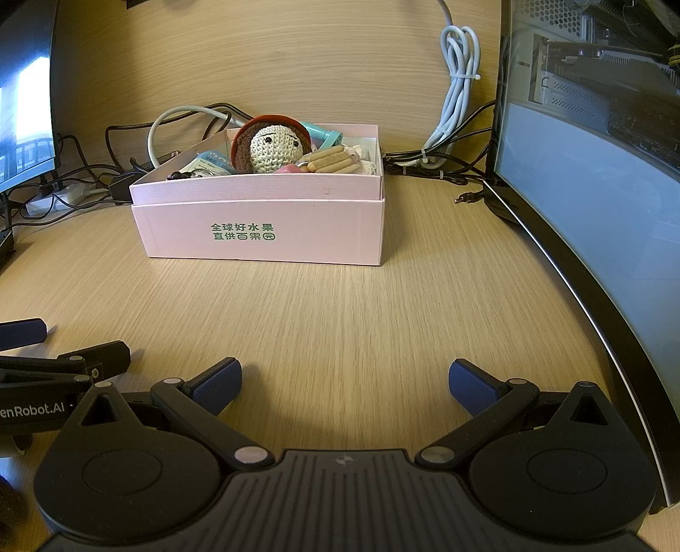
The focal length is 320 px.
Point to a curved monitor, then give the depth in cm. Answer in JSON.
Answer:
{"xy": [595, 204], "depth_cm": 15.4}

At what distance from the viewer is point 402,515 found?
0.136 feet

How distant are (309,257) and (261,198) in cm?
5.4

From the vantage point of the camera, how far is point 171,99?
1.073 feet

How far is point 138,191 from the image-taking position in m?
0.19

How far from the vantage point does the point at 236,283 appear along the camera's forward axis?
206 millimetres

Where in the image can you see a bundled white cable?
[457,77]

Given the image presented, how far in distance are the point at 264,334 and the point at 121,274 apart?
0.503 ft

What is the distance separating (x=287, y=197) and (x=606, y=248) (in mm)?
205

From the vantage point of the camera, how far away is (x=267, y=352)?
0.528 feet

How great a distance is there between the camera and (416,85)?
32.0 centimetres

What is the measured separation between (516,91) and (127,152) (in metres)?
0.52

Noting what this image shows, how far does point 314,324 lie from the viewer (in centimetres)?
17.8

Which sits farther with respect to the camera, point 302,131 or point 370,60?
point 370,60

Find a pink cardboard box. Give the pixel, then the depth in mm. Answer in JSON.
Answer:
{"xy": [264, 229], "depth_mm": 207}

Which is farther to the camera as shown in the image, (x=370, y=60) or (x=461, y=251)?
(x=370, y=60)

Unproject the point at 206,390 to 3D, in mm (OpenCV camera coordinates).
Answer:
(-47, 33, 96)

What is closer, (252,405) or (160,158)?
(252,405)

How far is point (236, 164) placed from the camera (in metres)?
0.26

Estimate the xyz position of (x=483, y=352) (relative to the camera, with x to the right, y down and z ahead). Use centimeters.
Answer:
(7.4, 3.2, 16.1)
